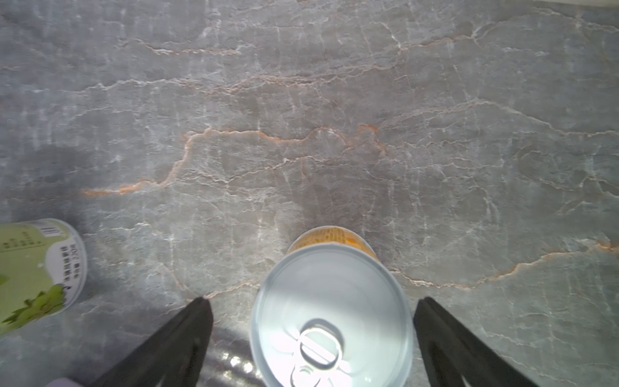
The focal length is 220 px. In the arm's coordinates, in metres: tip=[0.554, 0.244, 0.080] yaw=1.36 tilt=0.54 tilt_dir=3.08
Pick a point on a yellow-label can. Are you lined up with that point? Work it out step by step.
Yellow-label can: pixel (331, 314)
Going straight down, the gripper lands at: (313, 306)
Error right in the picture ≈ 0.008 m
Error up in the picture ≈ -0.003 m
Picture right, in the arm's axes = (cos(yaw), sin(yaw)) = (cos(1.36), sin(1.36)) = (0.209, 0.978)
Picture up, in the arm's axes = (-sin(yaw), cos(yaw)) = (-0.978, 0.209)
Move = error right × picture right + error up × picture up = 0.008 × (0.209, 0.978) + (-0.003) × (-0.978, 0.209) = (0.005, 0.007) m
Target = tip + move = (0.554, 0.244) + (0.005, 0.007) = (0.559, 0.251) m
Distance to move = √(0.005² + 0.007²) = 0.009 m
Lined up (within 0.02 m)? 0.009 < 0.02, so yes
